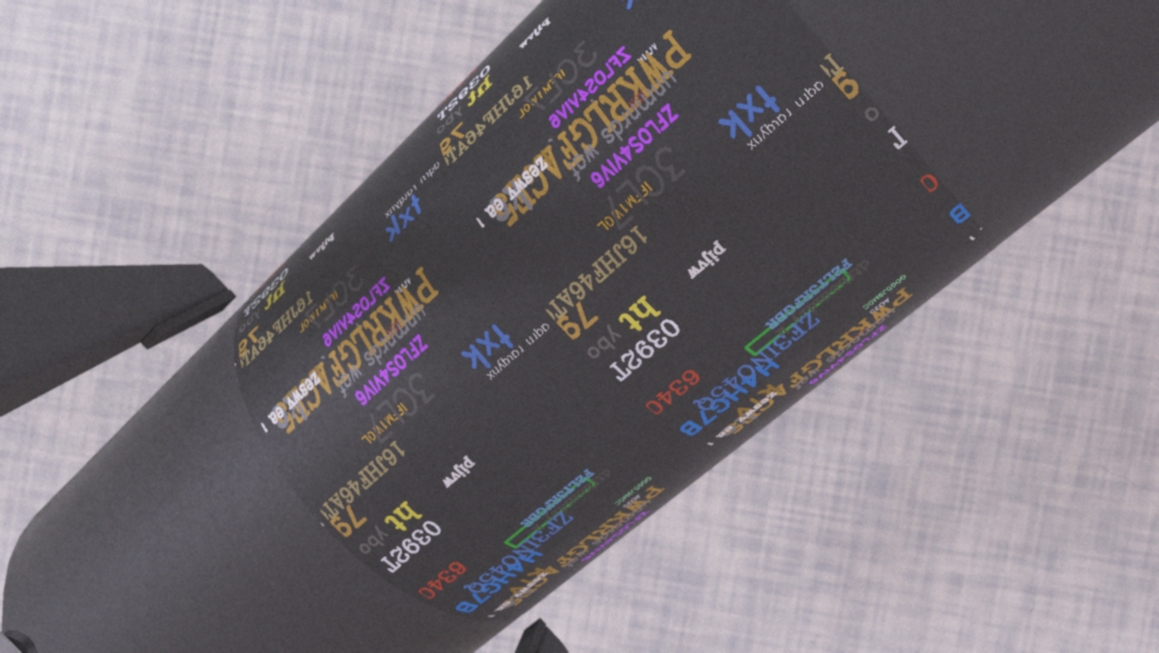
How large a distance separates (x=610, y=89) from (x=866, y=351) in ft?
0.866

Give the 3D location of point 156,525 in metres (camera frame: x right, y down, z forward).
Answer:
(-0.079, 0.037, 0.205)

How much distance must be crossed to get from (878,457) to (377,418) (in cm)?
26.9

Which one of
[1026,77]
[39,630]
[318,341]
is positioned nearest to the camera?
[1026,77]

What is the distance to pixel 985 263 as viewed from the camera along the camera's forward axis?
1.339 feet

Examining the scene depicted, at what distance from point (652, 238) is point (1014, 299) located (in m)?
0.283

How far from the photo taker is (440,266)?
0.594 ft

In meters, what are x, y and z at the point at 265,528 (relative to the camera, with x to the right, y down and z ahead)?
(-0.056, 0.036, 0.196)

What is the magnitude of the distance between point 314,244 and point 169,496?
0.054 m

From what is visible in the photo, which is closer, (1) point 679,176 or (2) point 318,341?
(1) point 679,176

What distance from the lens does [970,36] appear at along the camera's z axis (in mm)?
154

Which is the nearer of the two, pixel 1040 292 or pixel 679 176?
pixel 679 176

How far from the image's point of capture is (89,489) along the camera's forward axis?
0.732 ft

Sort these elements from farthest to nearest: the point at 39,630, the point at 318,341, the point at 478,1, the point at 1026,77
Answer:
the point at 478,1 → the point at 39,630 → the point at 318,341 → the point at 1026,77

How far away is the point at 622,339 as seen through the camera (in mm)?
175

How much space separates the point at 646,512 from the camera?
207 millimetres

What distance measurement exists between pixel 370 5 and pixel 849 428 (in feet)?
0.775

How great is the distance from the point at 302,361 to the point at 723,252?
7.7 centimetres

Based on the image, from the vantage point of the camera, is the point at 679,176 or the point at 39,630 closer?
the point at 679,176

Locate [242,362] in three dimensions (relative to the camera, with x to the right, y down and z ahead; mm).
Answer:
(-62, 7, 203)

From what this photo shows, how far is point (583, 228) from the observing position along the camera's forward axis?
0.561 feet

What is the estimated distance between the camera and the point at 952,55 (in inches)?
6.10

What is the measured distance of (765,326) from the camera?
0.575ft
